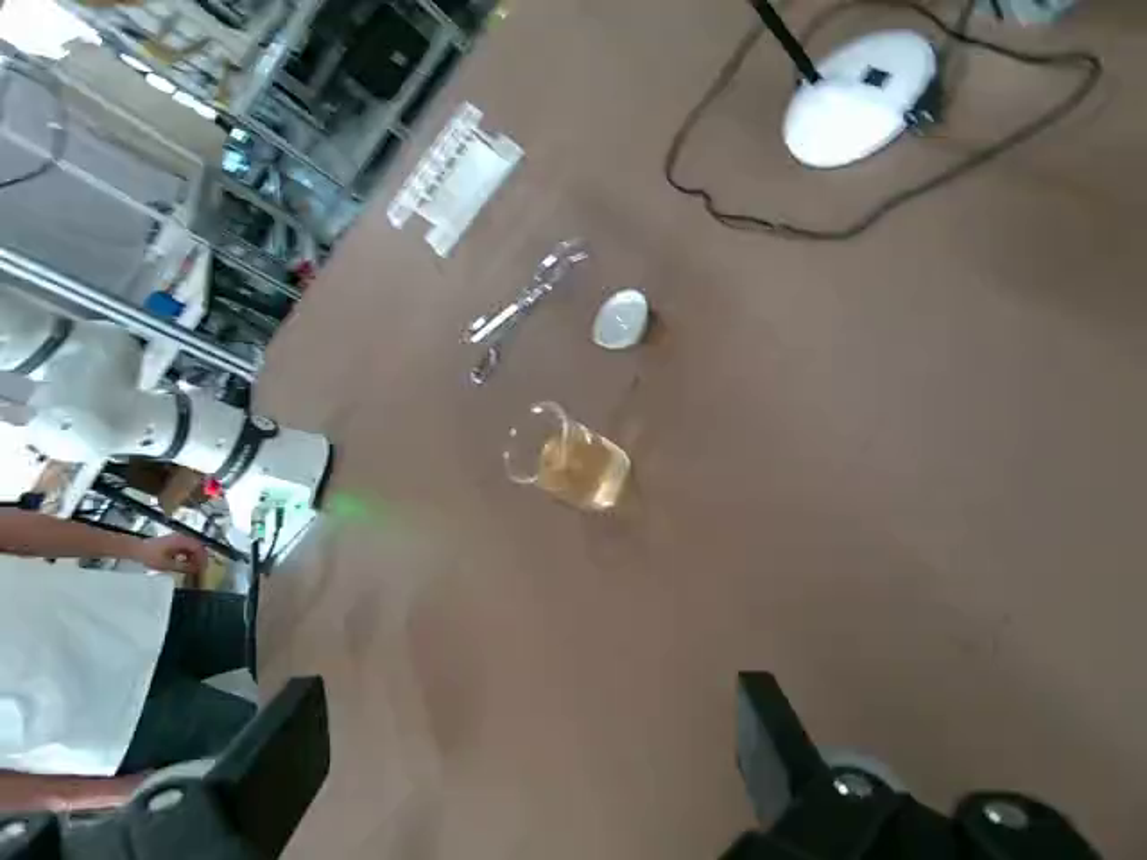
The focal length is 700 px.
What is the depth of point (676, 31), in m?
0.935
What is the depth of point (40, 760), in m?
1.133
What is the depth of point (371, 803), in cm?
72.8
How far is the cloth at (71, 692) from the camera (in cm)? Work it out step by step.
True size ≈ 33.6 cm
Opposite edges: (62, 772), (87, 570)
Apparent size = √((87 − 62)² + (772 − 570)²) = 204 px
Distance from the camera = focal length × true size / apparent size = 700 × 33.6 / 204 = 115.3 cm
